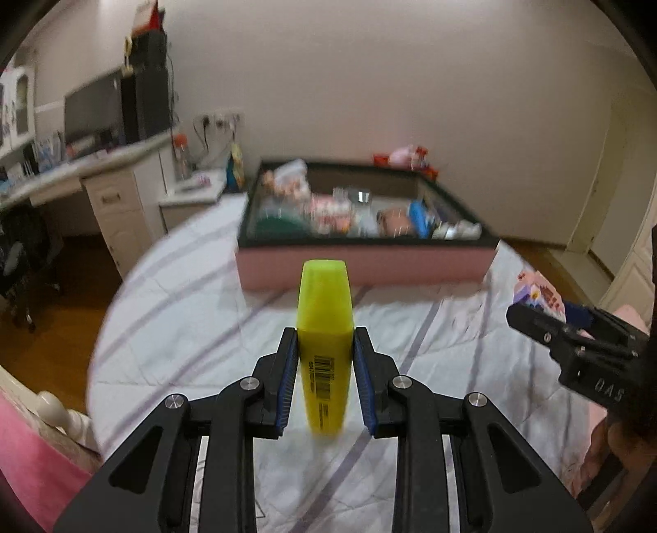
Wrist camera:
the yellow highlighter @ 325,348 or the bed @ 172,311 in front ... yellow highlighter
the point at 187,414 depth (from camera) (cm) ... 6.2
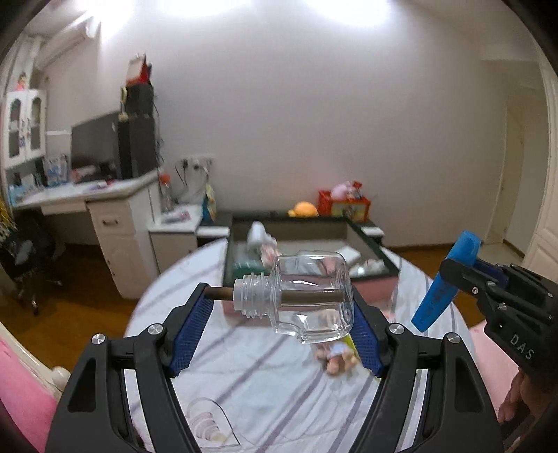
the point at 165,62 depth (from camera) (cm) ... 99.3
